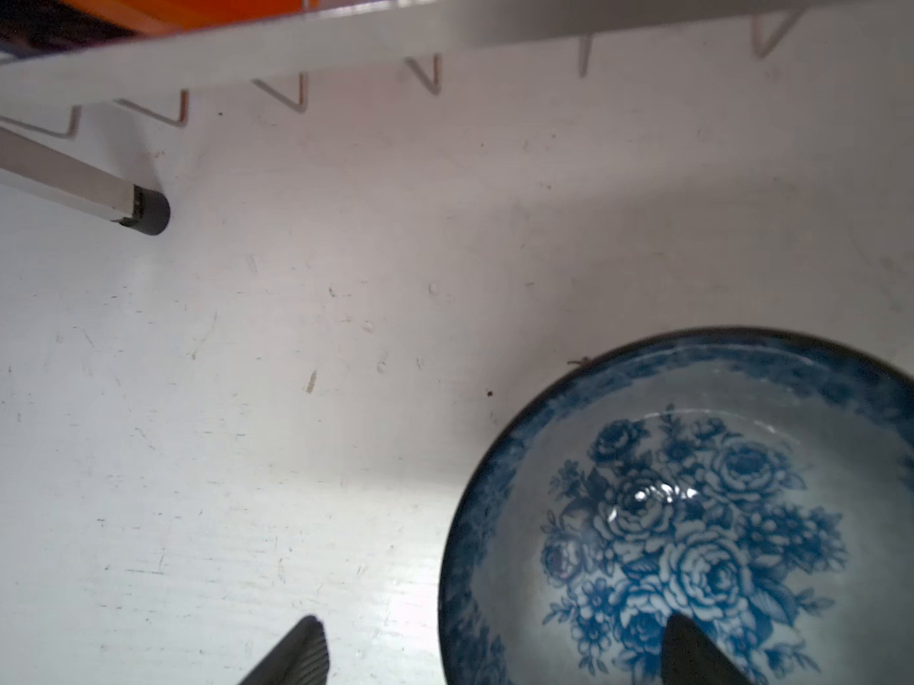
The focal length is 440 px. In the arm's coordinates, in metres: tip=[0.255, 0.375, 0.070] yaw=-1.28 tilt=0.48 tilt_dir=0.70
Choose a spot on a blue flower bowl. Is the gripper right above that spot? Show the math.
Blue flower bowl: at (754, 542)
Going straight down, the gripper lands at: (509, 588)
Error right in the picture ≈ 0.068 m
Error up in the picture ≈ 0.007 m
Picture right, in the arm's axes = (cos(yaw), sin(yaw)) = (cos(-1.28), sin(-1.28)) = (0.287, -0.958)
Picture up, in the arm's axes = (-sin(yaw), cos(yaw)) = (0.958, 0.287)
Move = error right × picture right + error up × picture up = 0.068 × (0.287, -0.958) + 0.007 × (0.958, 0.287) = (0.026, -0.063) m
New position = tip + move = (0.255, 0.375) + (0.026, -0.063) = (0.281, 0.312) m
Length of the move = √(0.026² + (-0.063)²) = 0.068 m
Lined up (within 0.02 m)? 0.068 ≥ 0.02, so no
